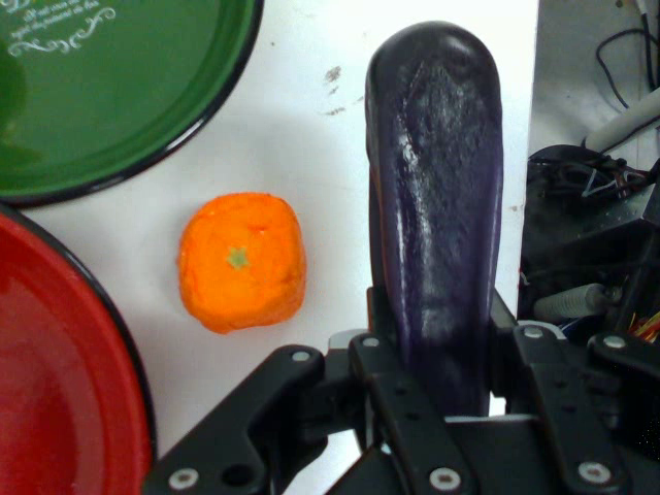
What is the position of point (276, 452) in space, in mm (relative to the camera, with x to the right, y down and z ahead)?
(-11, 43, 131)

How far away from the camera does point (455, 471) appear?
0.309ft

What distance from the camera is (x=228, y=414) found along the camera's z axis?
0.401 feet

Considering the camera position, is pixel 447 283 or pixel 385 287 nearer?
pixel 447 283

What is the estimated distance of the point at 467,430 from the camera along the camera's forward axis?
118mm

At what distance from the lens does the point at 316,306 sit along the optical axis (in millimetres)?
291

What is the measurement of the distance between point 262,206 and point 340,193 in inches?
2.41

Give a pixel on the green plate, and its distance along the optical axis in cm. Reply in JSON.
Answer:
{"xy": [92, 114], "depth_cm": 29.2}

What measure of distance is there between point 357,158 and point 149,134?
0.10m

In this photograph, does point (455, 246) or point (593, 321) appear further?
point (593, 321)

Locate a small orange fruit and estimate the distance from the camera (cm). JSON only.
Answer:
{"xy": [242, 262], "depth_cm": 24.5}

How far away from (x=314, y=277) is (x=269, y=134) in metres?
0.07

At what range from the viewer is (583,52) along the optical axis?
0.94m

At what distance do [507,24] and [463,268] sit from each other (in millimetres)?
211

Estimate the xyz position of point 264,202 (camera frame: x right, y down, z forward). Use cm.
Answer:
(-2.7, -1.8, 25.2)

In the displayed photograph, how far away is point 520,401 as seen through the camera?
0.14m

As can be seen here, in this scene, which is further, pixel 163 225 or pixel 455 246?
pixel 163 225

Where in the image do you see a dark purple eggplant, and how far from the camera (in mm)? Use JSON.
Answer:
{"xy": [438, 197], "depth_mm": 161}

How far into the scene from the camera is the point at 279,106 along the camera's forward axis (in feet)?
1.00

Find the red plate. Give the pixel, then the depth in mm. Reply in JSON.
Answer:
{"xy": [51, 383], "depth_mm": 267}

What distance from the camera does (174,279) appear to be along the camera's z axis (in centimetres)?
28.5
